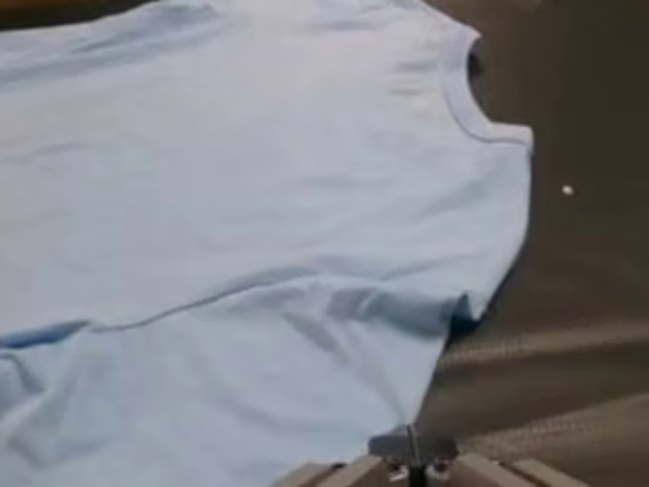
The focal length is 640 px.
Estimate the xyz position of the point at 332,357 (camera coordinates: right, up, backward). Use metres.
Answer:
(0.003, -0.044, -0.243)

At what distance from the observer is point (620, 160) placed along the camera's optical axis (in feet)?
1.041

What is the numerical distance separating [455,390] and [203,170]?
0.615 ft

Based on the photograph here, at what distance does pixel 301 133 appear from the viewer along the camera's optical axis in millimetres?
363

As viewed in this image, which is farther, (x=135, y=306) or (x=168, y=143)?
(x=168, y=143)

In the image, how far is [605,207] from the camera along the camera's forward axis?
0.960 ft

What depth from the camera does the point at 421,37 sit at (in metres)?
0.423

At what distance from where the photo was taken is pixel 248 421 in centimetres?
22.8

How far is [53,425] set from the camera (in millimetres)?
235

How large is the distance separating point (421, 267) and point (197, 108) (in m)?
0.194

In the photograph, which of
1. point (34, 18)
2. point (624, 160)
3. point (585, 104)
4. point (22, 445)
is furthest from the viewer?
point (34, 18)

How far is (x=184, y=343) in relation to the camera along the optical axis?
0.254 metres

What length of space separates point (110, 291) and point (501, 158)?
197 mm

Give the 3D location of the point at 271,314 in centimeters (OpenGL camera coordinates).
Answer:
(-2.1, -2.9, -26.0)

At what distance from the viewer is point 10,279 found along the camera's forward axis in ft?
0.979

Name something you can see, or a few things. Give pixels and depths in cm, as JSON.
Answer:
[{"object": "sleeve", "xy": [180, 441], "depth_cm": 22.6}]

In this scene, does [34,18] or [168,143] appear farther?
[34,18]

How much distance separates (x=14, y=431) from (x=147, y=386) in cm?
4.7
